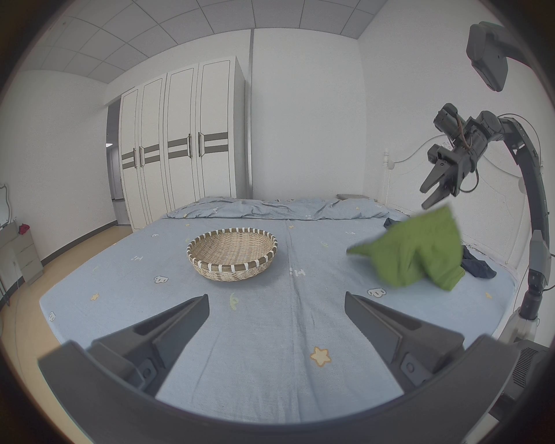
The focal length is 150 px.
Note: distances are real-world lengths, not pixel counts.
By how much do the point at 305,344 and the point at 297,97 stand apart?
222.9cm

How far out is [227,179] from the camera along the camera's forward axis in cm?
138.3

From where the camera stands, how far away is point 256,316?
28.4cm

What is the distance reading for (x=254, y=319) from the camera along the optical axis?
0.905 ft

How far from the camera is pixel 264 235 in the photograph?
528mm

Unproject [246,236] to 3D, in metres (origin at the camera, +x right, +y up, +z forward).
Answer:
(-0.117, -0.053, 0.565)

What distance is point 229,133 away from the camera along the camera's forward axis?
123.2cm

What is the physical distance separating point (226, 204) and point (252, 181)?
3.203 feet

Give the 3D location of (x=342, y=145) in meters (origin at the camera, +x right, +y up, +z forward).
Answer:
(0.856, 1.005, 1.738)

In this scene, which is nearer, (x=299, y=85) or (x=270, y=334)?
(x=270, y=334)

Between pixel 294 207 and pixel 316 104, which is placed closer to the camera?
pixel 294 207

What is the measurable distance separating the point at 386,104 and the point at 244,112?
5.367 ft

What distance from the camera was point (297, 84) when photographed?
4.834ft

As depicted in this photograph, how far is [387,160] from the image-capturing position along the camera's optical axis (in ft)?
4.10

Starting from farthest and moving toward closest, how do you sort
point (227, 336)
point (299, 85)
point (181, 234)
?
point (299, 85)
point (181, 234)
point (227, 336)

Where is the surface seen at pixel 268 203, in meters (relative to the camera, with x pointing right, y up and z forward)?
(-0.059, 0.124, 1.002)

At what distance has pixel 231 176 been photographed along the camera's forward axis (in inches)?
53.91

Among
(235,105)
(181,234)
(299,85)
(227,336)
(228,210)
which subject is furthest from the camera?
(299,85)

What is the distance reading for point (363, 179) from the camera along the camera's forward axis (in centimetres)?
188.1

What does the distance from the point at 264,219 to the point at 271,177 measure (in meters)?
1.11

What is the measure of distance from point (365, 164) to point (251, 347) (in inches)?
88.64

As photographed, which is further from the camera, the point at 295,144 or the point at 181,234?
the point at 295,144

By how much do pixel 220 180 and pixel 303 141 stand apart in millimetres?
1131
